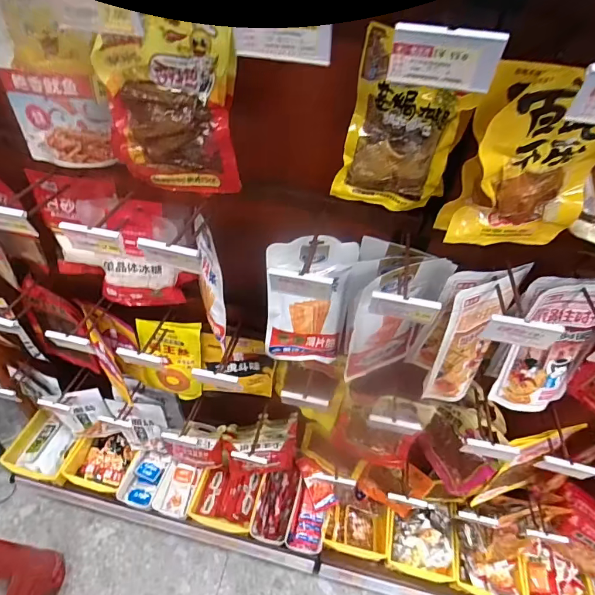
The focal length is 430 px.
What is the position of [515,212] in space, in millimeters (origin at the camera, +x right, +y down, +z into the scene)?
(255, -100, 499)

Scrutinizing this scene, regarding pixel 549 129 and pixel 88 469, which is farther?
pixel 88 469

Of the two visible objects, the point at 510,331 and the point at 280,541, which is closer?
the point at 510,331

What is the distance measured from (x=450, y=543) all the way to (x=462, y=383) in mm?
677

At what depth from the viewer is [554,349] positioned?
688 mm

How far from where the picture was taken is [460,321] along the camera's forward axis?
618mm

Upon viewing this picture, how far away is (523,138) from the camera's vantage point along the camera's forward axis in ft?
1.48

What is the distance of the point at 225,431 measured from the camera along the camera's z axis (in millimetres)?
1058

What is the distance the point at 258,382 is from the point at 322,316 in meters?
0.32

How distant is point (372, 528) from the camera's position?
3.864ft

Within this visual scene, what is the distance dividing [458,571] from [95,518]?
3.436 ft

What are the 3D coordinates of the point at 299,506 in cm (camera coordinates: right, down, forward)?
(0.6, 57.2, 116.5)

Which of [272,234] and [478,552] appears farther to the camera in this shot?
[478,552]

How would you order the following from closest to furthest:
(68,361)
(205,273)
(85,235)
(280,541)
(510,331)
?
(510,331)
(85,235)
(205,273)
(68,361)
(280,541)

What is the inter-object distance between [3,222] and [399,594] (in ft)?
4.25

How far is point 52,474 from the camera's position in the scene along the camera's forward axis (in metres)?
1.20

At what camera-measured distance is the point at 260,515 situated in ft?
3.76

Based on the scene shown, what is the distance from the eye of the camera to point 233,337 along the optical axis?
817 mm

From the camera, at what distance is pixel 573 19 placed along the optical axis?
0.48 metres

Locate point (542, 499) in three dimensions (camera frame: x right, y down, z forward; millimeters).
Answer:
(600, 494, 1042)

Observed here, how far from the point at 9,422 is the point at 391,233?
1.58 meters

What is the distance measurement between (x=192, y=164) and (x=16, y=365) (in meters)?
0.88

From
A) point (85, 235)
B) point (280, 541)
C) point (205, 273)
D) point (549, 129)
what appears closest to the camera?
point (549, 129)
